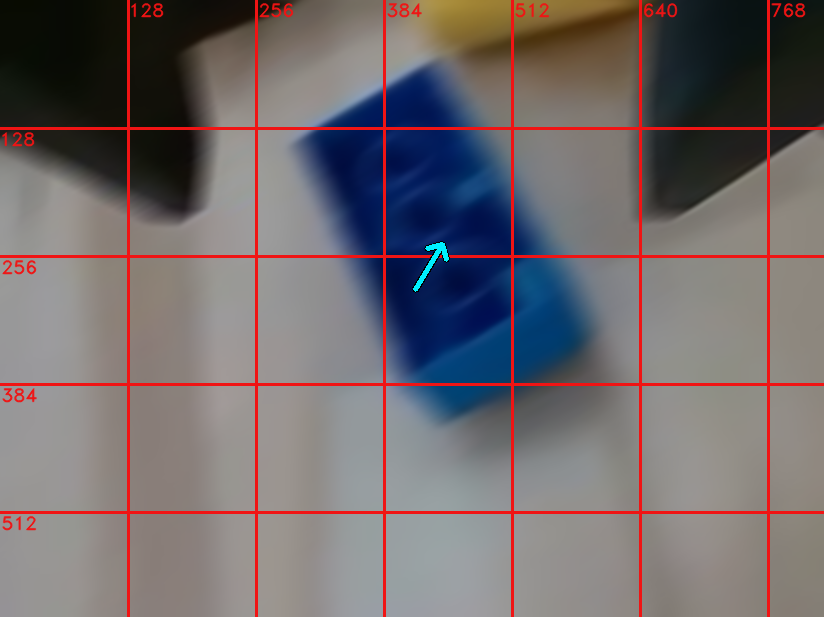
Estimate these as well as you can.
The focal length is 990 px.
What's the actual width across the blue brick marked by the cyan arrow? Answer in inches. 1.3
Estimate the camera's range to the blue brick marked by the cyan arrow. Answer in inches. 7.1
